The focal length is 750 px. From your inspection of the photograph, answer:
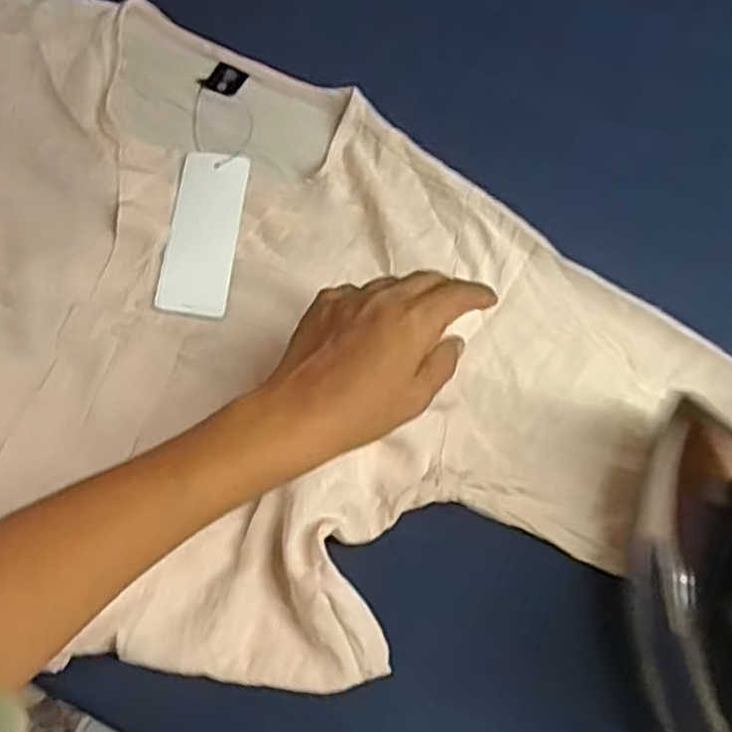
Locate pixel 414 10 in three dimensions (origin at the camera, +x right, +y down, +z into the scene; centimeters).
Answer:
(3.3, -27.7, 64.3)

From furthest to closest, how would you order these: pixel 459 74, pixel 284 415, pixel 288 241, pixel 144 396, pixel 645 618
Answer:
1. pixel 459 74
2. pixel 288 241
3. pixel 144 396
4. pixel 645 618
5. pixel 284 415

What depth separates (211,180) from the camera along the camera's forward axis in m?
0.53

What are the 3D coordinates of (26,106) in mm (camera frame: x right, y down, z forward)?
(-244, -183, 533)

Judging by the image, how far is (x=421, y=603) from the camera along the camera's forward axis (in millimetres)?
484

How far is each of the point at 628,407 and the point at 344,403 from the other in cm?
23.0

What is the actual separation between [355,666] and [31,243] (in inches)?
13.66

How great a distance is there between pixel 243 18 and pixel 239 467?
0.47 meters

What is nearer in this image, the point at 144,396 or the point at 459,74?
the point at 144,396

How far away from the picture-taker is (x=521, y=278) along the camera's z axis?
525mm

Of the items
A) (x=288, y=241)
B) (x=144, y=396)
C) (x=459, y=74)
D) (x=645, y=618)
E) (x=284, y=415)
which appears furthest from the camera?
(x=459, y=74)

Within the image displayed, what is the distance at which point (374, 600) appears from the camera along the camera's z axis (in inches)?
18.96

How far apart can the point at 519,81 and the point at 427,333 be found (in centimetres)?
37.6

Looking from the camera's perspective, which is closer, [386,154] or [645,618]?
[645,618]

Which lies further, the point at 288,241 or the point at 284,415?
the point at 288,241

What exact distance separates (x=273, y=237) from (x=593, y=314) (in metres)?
0.22

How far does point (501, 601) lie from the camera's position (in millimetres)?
480

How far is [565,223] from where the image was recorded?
26.09 inches

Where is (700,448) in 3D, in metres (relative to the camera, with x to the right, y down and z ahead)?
(0.183, 0.049, 0.439)

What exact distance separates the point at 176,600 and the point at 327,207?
11.09 inches

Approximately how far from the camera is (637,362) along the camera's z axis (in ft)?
1.67

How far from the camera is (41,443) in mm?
455

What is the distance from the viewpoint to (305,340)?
1.235 ft
